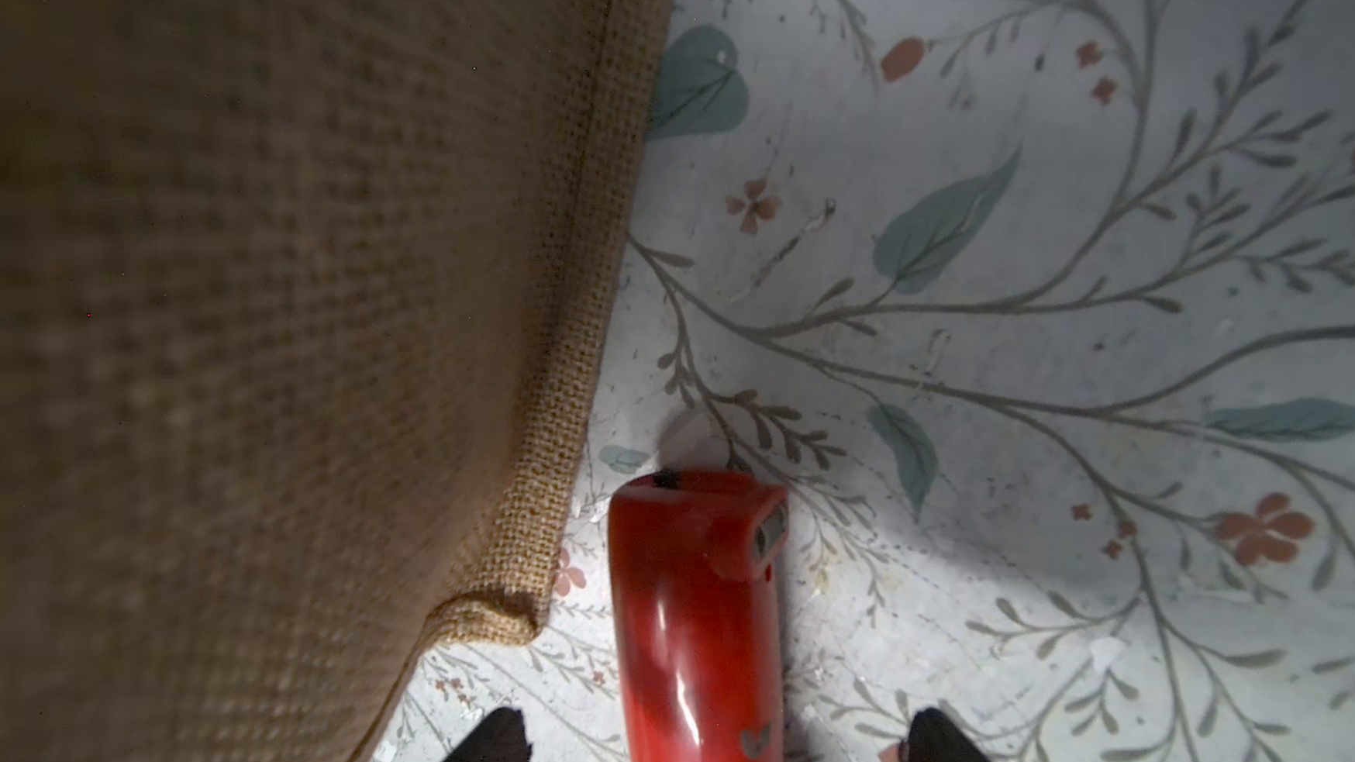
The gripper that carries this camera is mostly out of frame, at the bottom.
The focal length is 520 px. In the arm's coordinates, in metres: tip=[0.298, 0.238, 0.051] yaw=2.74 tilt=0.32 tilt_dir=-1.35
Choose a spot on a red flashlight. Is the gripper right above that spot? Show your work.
Red flashlight: pixel (694, 669)
Where the gripper would land: (731, 712)
Gap right in the image ~ -0.006 m
Gap up in the image ~ 0.009 m
Image right, in the arm's axes = (cos(yaw), sin(yaw)) = (cos(2.74), sin(2.74)) = (-0.920, 0.391)
Image up, in the arm's axes = (-sin(yaw), cos(yaw)) = (-0.391, -0.920)
Move = gap right * image right + gap up * image up = -0.006 * (-0.920, 0.391) + 0.009 * (-0.391, -0.920) = (0.002, -0.011) m
Goal = tip + move = (0.298, 0.238) + (0.002, -0.011) = (0.300, 0.227) m
Length of the move = sqrt(0.002**2 + (-0.011)**2) = 0.011 m
Lined up (within 0.02 m)? 0.011 < 0.02, so yes
